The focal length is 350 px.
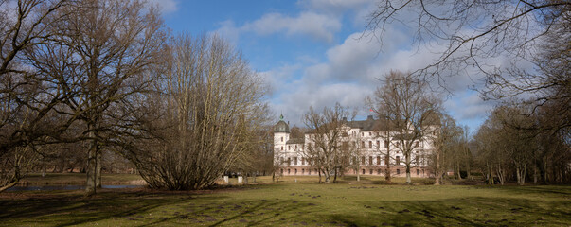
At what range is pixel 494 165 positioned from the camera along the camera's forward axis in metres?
43.8

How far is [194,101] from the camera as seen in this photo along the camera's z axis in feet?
86.0

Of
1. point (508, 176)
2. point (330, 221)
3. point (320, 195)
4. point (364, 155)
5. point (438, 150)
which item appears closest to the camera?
point (330, 221)

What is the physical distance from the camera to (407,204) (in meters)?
15.8

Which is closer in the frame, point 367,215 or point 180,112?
point 367,215

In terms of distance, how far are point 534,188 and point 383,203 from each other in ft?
56.7

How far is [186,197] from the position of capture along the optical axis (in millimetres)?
19828

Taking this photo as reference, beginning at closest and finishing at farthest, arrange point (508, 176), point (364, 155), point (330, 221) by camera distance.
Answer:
point (330, 221) → point (508, 176) → point (364, 155)

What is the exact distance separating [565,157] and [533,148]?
9.21 feet

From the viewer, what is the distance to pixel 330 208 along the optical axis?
14.5 meters

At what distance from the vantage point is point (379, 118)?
40844 millimetres

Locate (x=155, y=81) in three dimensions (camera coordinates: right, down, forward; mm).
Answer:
(-8208, -2007, 22062)

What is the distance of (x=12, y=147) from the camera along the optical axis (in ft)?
40.9

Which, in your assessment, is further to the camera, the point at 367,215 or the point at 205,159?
the point at 205,159

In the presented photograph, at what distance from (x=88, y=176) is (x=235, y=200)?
851cm

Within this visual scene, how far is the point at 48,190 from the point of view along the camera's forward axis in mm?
25422

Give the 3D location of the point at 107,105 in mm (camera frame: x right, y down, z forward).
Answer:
(-8527, -386, 16703)

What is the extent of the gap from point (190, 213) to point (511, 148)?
37.6m

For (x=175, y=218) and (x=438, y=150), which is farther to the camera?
(x=438, y=150)

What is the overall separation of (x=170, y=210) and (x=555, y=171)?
1936 inches

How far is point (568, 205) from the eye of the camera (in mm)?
14609

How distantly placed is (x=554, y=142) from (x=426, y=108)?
14.5 m

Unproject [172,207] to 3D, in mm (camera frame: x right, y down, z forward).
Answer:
(-4612, 3857, 14273)
